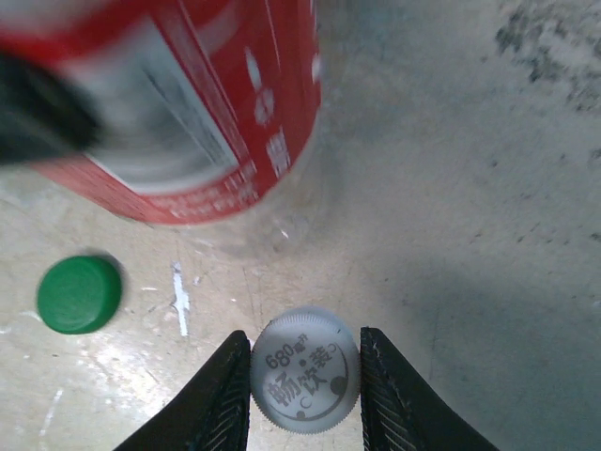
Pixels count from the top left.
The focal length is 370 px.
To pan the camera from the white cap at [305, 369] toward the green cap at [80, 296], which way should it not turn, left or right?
right
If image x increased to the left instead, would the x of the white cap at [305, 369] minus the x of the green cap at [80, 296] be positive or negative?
negative
